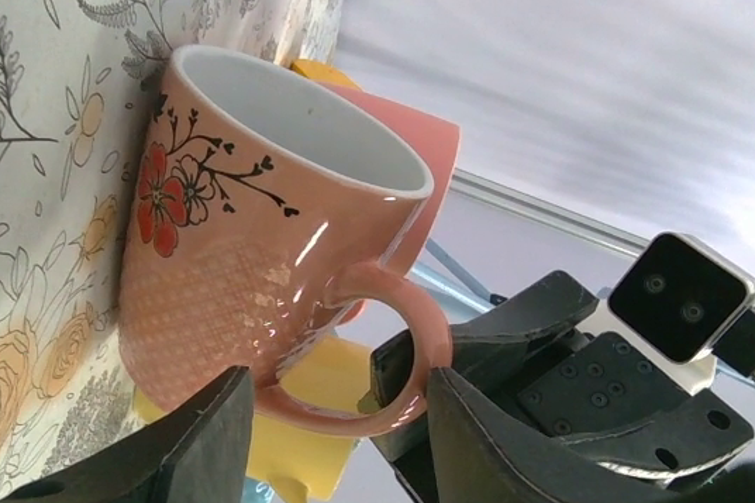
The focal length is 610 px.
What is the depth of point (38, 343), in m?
0.153
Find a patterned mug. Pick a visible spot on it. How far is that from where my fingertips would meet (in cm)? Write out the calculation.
Where the fingertips would meet: at (341, 370), depth: about 14.9 cm
Patterned mug: at (283, 188), depth: about 14.7 cm
Forward = object depth - fingertip depth = 14.7 - 14.9 = -0.2 cm
Right of the fingertips: about -1.4 cm
Down from the fingertips: about -4.4 cm
Total distance = sqrt(forward^2 + right^2 + down^2) = sqrt((-0.2)^2 + (-1.4)^2 + (-4.4)^2) = 4.6 cm
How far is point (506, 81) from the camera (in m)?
0.650
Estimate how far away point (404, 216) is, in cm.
16.3
